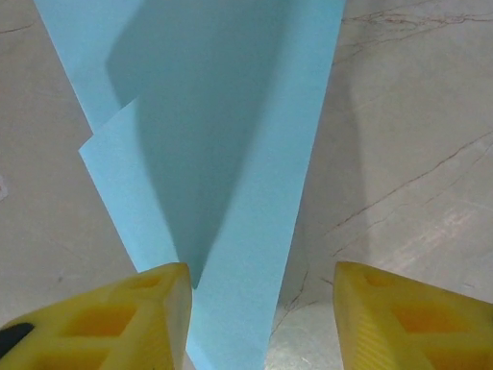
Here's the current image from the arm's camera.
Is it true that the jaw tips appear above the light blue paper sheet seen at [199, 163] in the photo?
No.

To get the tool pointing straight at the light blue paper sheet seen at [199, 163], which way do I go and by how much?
Left: 0.021 metres / up: 0.009 metres.

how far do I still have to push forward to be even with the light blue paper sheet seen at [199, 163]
0.043 metres.

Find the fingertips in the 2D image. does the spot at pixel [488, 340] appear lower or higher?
Lower.

